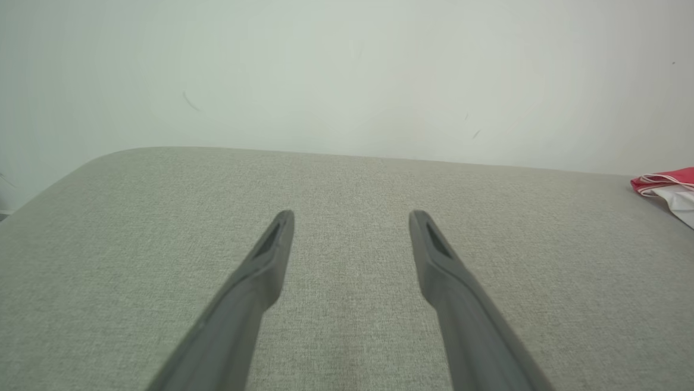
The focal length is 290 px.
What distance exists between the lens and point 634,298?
229 mm

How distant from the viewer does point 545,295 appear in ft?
0.728

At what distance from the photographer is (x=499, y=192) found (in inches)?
13.83

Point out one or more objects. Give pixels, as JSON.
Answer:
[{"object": "garment", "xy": [690, 191]}]

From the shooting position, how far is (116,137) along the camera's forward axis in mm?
537

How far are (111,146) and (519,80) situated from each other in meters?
0.792

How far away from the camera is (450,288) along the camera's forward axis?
0.073m

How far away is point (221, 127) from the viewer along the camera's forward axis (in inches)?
21.42

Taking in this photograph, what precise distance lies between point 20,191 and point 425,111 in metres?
0.857

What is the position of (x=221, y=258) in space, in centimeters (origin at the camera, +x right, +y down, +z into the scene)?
(-9.8, 4.9, 22.5)

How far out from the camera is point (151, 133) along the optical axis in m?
0.539

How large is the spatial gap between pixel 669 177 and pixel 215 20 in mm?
705

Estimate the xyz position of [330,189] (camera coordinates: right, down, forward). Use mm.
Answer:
(-18, -7, 320)

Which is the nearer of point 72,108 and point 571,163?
point 72,108

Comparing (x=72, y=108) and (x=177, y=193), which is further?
(x=72, y=108)

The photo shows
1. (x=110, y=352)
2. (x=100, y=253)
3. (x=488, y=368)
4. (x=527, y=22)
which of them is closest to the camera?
(x=488, y=368)

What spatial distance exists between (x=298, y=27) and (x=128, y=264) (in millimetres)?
423

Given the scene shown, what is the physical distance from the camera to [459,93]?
0.543 m
